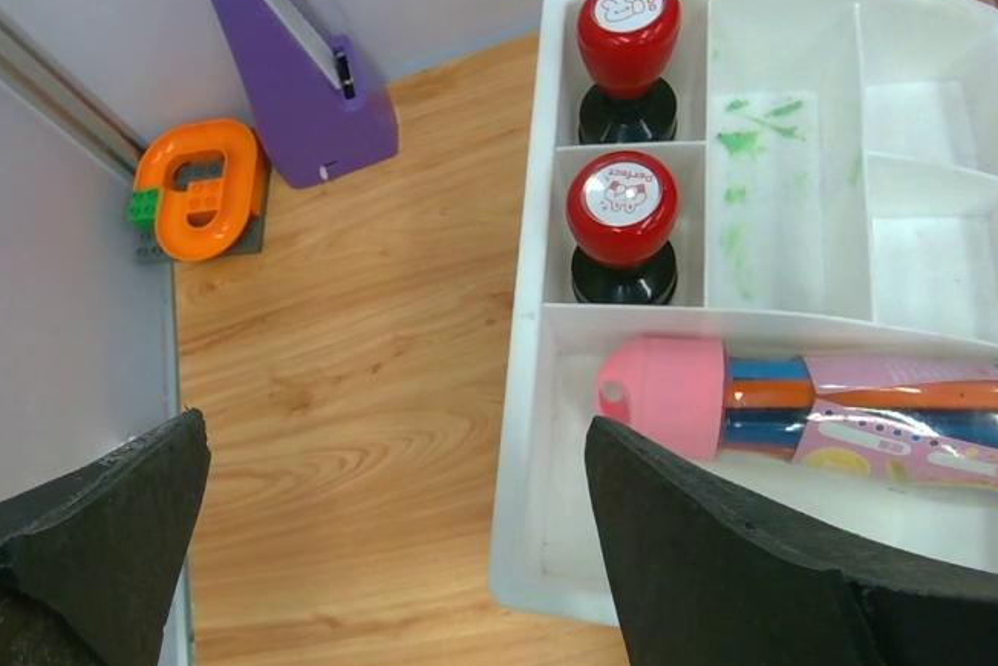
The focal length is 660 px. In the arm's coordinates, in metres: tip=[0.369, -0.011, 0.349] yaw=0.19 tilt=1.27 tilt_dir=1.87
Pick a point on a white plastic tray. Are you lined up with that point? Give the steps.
White plastic tray: at (870, 256)
Going straight down, the gripper lands at: (549, 542)
Gap right in the image ≈ 0.136 m
Gap up in the image ≈ 0.073 m
Image right, in the arm's axes = (cos(yaw), sin(yaw)) = (cos(0.19), sin(0.19)) = (0.982, 0.189)
Image up, in the arm's axes = (-sin(yaw), cos(yaw)) = (-0.189, 0.982)
Move = gap right * image right + gap up * image up = 0.136 * (0.982, 0.189) + 0.073 * (-0.189, 0.982) = (0.120, 0.097) m
New position = tip + move = (0.369, -0.011) + (0.120, 0.097) = (0.489, 0.086) m
Distance to move = sqrt(0.120^2 + 0.097^2) = 0.154 m
Lined up (within 0.02 m)? 0.154 >= 0.02, so no
